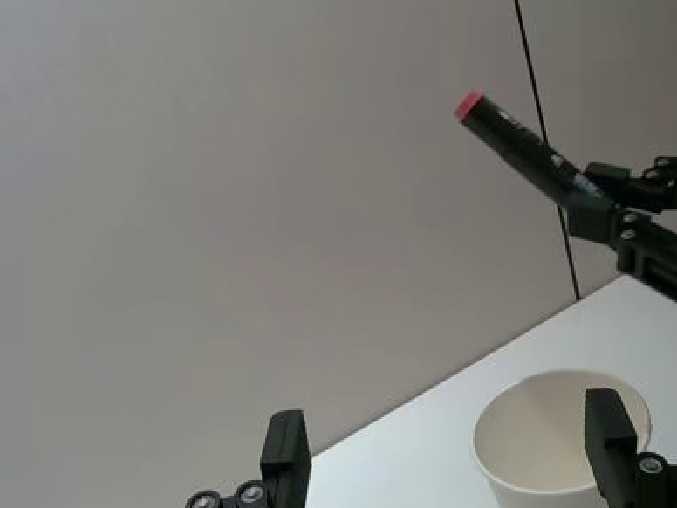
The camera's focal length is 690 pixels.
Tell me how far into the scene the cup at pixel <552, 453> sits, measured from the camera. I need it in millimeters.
Around 380 millimetres.
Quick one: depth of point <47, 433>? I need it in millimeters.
Looks like 498 millimetres.
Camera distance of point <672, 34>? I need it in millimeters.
Roughly 615 millimetres.
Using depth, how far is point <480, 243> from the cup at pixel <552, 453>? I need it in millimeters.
It's about 246 millimetres.
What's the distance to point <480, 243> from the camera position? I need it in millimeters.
That's 595 millimetres.
